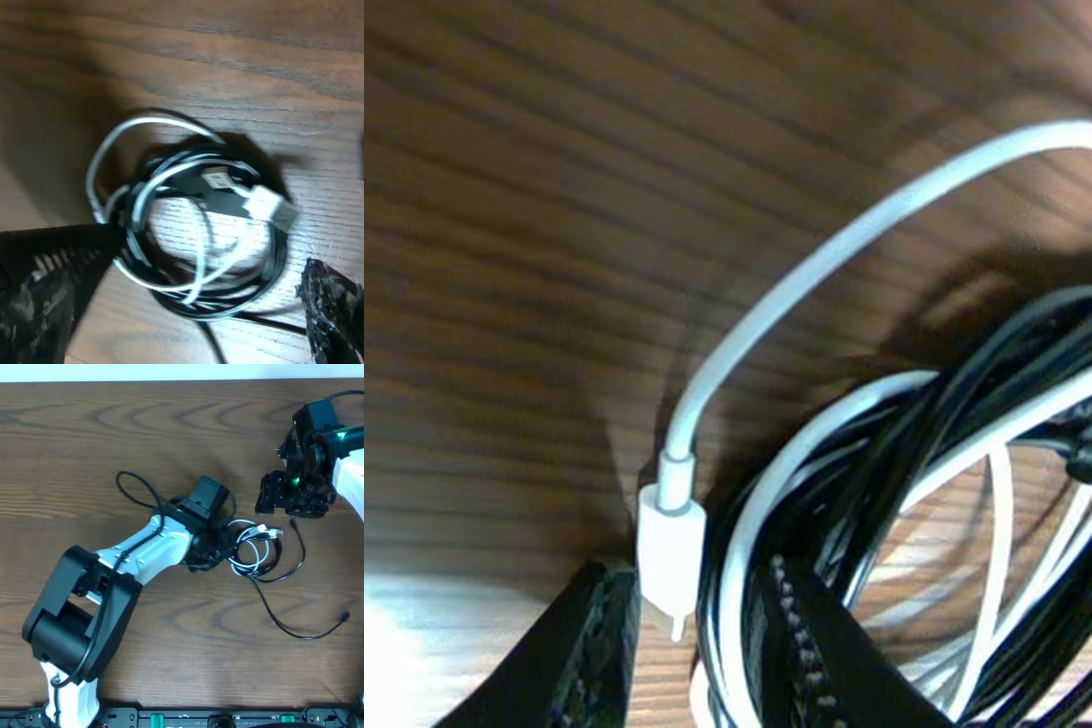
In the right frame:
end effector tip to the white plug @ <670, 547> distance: 0.010m.
